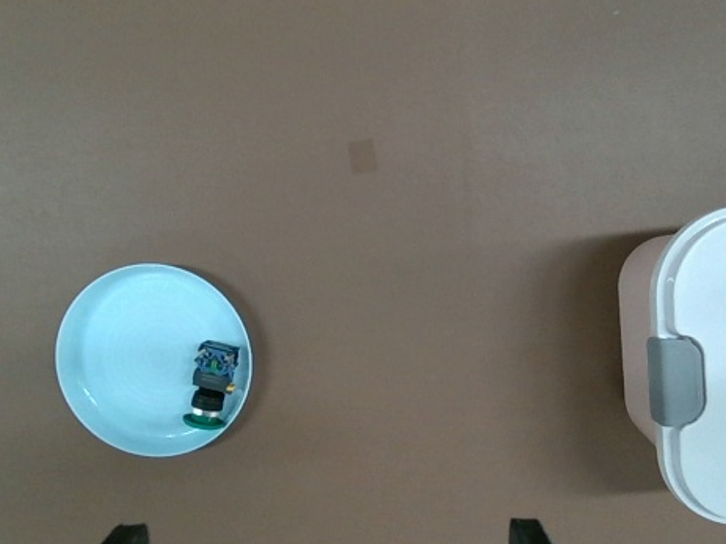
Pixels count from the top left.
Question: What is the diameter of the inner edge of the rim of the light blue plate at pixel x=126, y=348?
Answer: Around 17.4 centimeters

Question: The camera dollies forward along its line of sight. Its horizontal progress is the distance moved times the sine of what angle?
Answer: Around 4°

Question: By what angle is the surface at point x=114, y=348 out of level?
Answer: Around 0°

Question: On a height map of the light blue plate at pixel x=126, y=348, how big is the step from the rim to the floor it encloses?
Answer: Around 1.4 centimeters

